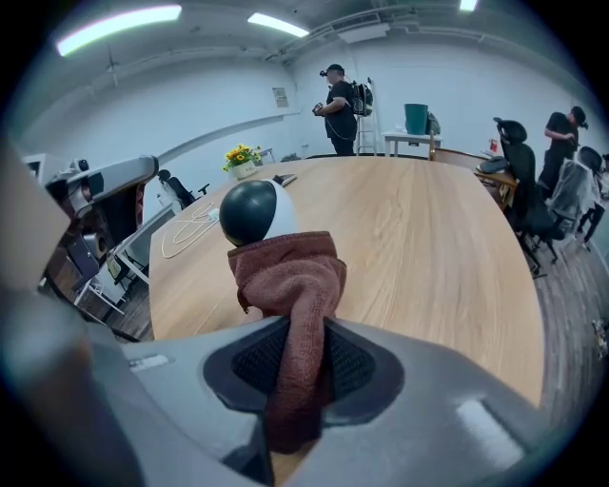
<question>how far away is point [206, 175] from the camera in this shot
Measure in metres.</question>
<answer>That's 2.21 metres.</answer>
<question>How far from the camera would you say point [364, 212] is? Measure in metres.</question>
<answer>About 0.23 metres.</answer>
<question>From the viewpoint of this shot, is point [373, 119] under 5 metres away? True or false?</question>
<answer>True</answer>
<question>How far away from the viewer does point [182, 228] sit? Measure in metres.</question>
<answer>Roughly 0.42 metres from the viewpoint.</answer>
